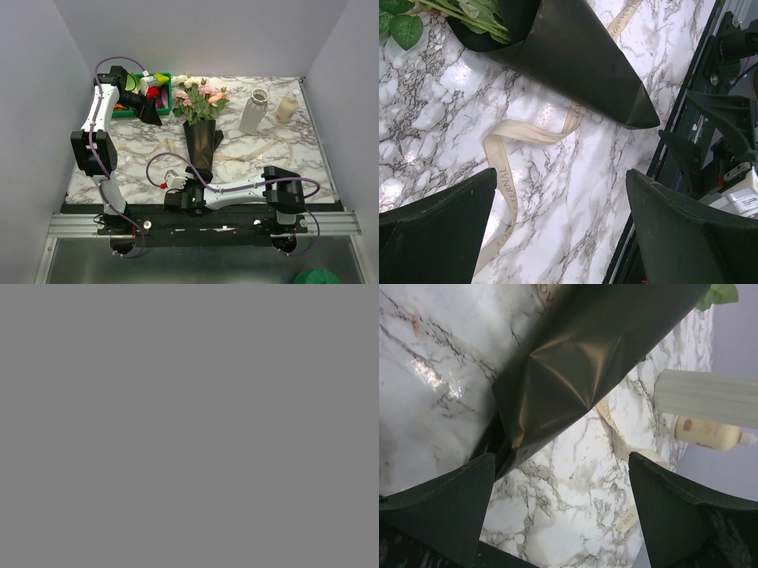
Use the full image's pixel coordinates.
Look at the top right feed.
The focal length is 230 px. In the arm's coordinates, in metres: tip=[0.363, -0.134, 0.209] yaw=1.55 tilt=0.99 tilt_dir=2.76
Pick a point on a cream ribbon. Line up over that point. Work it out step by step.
Cream ribbon: at (500, 160)
Spot straight below the gripper: (500, 161)
Gap right in the image ≈ -0.001 m
Gap up in the image ≈ 0.001 m
Image right, in the arm's axes = (cos(yaw), sin(yaw)) = (cos(1.55), sin(1.55)) = (0.021, 1.000)
Image up, in the arm's axes = (-sin(yaw), cos(yaw)) = (-1.000, 0.021)
Move = gap right × image right + gap up × image up = -0.001 × (0.021, 1.000) + 0.001 × (-1.000, 0.021) = (-0.001, -0.001) m
Target = tip + move = (0.363, -0.134) + (-0.001, -0.001) = (0.362, -0.135) m
Distance to move = √((-0.001)² + (-0.001)²) = 0.001 m
Lined up already (within 0.02 m)? 0.001 < 0.02, so yes
